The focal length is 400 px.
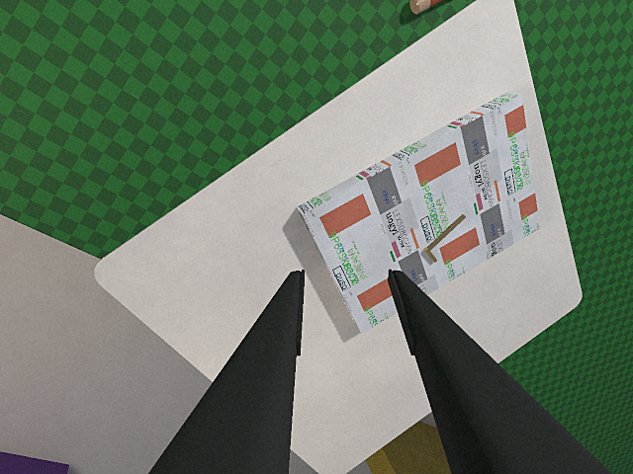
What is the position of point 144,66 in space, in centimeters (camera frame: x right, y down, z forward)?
(-11.1, -11.1, 26.0)

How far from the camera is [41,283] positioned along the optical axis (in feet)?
3.386

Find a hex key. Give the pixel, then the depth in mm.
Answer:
(441,237), 368 mm

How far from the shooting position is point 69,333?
110.9 centimetres

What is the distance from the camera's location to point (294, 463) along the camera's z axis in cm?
162.6

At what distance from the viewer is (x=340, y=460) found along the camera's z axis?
486 mm

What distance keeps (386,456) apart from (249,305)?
3.963 ft

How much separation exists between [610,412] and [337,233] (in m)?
0.638

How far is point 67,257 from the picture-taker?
102.6 centimetres

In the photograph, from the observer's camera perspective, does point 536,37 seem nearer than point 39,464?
Yes

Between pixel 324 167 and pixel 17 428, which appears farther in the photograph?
pixel 17 428

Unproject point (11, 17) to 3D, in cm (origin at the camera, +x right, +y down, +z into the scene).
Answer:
(-17.5, -12.6, 23.0)

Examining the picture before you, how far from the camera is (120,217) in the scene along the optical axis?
293 millimetres

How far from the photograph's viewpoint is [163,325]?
338 mm

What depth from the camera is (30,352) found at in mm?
1096

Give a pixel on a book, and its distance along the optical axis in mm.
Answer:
[424,205], 353 mm

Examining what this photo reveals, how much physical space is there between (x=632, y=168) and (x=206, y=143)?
45.4 cm

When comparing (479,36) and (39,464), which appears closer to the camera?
(479,36)

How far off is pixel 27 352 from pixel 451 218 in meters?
1.212
